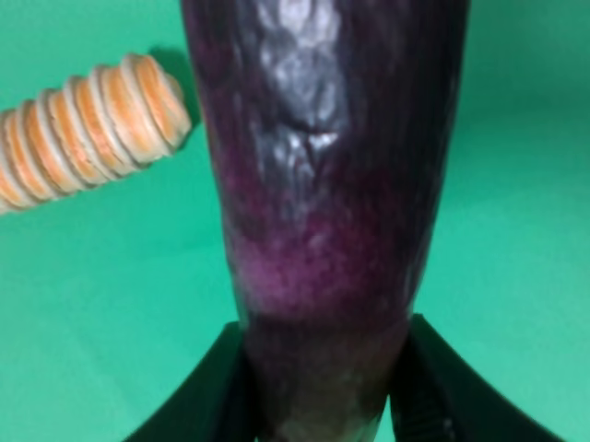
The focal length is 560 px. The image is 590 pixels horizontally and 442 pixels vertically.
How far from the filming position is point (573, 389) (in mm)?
297

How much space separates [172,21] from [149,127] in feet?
0.283

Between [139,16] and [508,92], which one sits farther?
[139,16]

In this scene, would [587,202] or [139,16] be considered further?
[139,16]

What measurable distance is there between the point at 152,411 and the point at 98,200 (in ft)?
0.448

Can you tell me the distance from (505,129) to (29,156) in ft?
0.884

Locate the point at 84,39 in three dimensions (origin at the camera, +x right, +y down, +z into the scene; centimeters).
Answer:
(-13.8, -11.8, 37.2)

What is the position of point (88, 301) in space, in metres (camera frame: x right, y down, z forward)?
(-0.130, 0.053, 0.359)

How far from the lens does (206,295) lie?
0.343 metres

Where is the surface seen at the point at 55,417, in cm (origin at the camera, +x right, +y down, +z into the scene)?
(-15.0, 12.6, 35.8)

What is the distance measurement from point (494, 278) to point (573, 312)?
4.3 cm

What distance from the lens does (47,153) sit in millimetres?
322

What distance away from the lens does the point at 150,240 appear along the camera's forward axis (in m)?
0.354

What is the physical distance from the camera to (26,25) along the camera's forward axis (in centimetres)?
38.1

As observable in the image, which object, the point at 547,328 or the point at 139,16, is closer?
the point at 547,328

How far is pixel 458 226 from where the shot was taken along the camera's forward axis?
0.316m

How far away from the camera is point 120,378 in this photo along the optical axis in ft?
1.151

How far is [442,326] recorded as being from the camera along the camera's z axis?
314 millimetres

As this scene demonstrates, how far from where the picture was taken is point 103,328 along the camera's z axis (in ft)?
1.167

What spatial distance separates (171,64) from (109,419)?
0.225 metres

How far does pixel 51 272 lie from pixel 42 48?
0.490 ft
